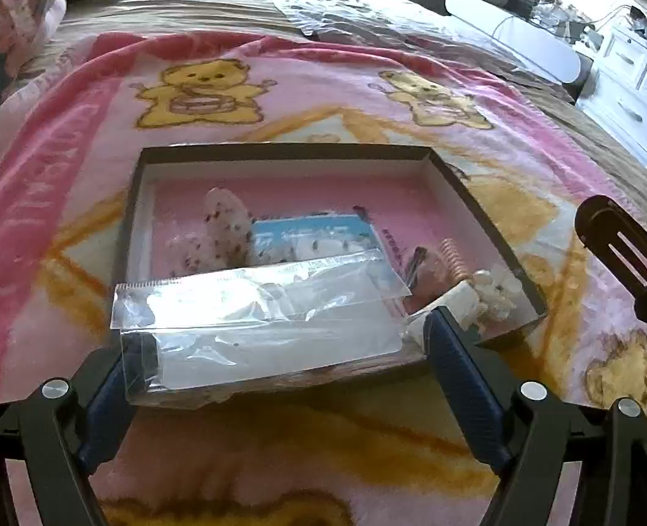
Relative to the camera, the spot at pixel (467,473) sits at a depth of 202 mm.
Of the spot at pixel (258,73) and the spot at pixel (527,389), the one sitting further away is the spot at pixel (258,73).
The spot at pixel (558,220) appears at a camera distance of 415 mm.
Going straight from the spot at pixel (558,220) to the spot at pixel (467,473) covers 350 mm.
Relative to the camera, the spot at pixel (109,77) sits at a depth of 452 mm.
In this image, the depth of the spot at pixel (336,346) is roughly 99 mm.
